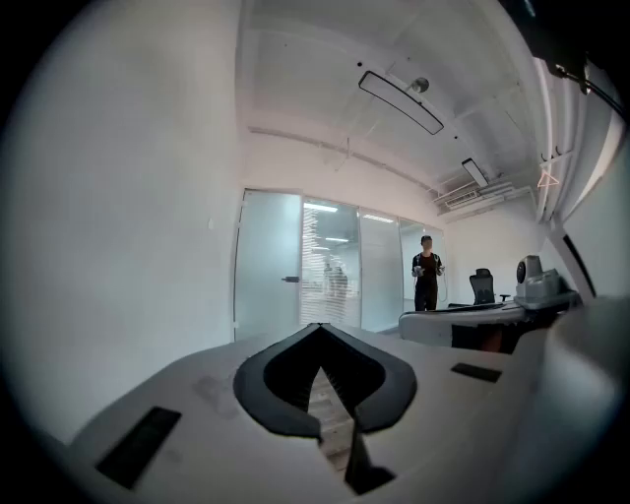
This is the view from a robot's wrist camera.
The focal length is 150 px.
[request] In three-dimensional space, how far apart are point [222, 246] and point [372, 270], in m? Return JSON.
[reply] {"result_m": 2.39}
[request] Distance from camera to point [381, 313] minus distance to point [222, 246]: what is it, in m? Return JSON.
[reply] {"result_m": 1.08}
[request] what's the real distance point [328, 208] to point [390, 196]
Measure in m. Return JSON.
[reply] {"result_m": 1.69}
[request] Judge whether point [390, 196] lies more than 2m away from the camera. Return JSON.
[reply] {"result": true}
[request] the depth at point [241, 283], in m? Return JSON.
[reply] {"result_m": 1.87}
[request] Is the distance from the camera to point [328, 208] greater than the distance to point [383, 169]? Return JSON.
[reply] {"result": false}
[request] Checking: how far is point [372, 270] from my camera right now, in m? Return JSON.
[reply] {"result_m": 2.63}
